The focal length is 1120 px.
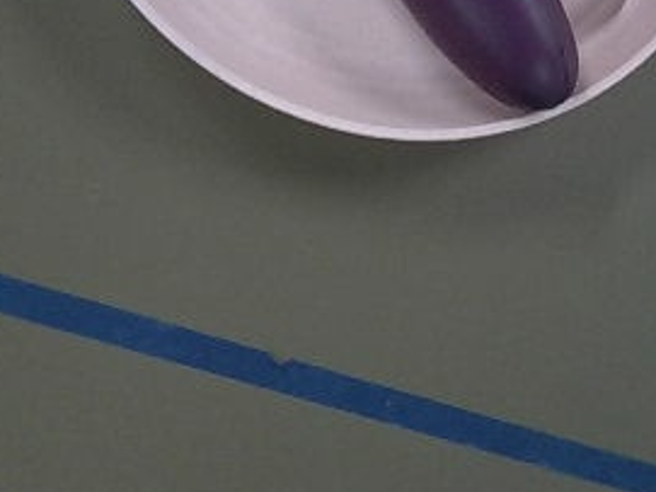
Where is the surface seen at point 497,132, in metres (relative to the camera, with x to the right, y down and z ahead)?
(0.047, -0.032, 0.309)

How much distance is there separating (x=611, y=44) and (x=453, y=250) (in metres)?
0.08

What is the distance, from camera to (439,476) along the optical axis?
1.096 feet

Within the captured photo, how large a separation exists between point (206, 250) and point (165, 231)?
0.041 feet

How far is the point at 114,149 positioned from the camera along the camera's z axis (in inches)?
12.84

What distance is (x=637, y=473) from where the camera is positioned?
33.9cm

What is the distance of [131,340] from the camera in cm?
32.7

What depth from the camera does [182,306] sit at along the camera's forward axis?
0.33m

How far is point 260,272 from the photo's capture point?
0.33 m

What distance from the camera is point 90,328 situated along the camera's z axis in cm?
32.6

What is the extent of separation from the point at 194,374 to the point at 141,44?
0.09 meters

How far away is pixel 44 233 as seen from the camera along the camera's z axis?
0.33m

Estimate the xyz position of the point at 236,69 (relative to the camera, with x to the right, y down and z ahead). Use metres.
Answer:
(-0.024, -0.047, 0.304)

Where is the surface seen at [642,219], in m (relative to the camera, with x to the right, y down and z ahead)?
(0.097, -0.008, 0.339)

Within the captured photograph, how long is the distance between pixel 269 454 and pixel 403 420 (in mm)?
39

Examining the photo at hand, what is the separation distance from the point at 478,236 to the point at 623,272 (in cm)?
4.7

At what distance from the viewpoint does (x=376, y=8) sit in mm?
324
